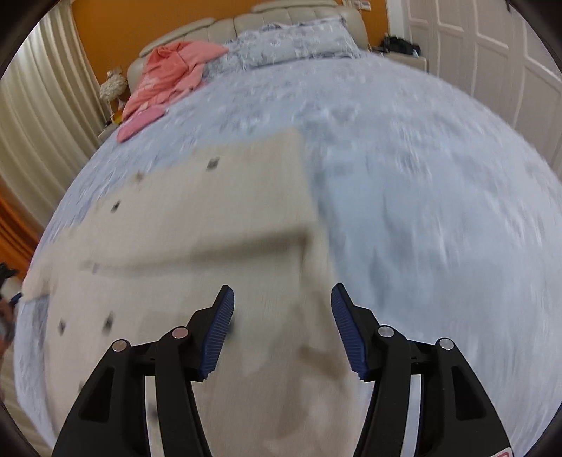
Estimate depth: the spot at pixel (x=399, y=278). Answer in cm.
Answer:
16.9 cm
Determine the distance from the spot at pixel (x=323, y=148) to the spot at pixel (x=178, y=207). Answer in cm.
Answer:
22.7 cm
Which lies at a shorter distance from the camera: the spot at pixel (x=335, y=416) or the spot at pixel (x=387, y=64)?
Answer:
The spot at pixel (x=335, y=416)
Range to the spot at pixel (x=178, y=207)? Answer in cm.
Answer:
27.7 cm
what is distance of the spot at pixel (x=323, y=148) to the camera
Answer in cm.
Answer:
30.2 cm
